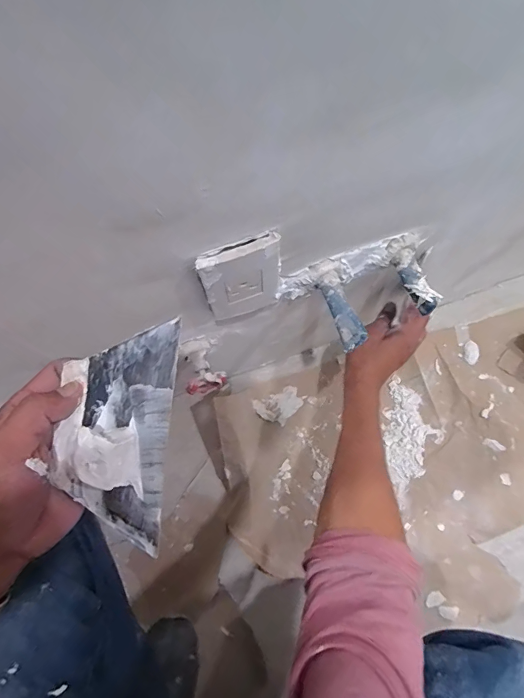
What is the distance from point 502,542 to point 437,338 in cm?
34.5

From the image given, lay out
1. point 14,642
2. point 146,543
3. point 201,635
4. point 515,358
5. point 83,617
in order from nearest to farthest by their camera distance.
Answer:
point 146,543 < point 14,642 < point 83,617 < point 201,635 < point 515,358

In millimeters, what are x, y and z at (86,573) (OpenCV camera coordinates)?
(-156, 199, 353)

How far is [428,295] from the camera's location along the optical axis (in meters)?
0.41

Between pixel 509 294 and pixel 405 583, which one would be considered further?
pixel 509 294

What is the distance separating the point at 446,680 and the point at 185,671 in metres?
0.42

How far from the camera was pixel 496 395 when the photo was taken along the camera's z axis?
68.0 centimetres

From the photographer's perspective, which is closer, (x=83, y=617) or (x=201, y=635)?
(x=83, y=617)

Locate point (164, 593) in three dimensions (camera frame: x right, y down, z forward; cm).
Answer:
(-15.1, 37.6, 61.4)

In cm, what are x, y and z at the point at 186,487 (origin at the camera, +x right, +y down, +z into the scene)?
(-12.7, 23.4, 67.5)

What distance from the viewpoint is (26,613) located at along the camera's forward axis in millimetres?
307

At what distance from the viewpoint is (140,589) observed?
62.5 cm

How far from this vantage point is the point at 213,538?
63.4 cm

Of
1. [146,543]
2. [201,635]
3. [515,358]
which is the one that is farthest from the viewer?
[515,358]

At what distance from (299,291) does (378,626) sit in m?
0.31

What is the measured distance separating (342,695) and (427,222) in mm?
405

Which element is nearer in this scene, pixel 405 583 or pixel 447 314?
pixel 405 583

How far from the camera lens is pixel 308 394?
0.71 meters

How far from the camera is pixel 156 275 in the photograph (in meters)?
0.33

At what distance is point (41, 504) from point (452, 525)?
2.004 ft

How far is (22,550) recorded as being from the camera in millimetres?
259

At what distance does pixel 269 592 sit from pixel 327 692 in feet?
1.35

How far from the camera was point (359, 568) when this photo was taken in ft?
1.09
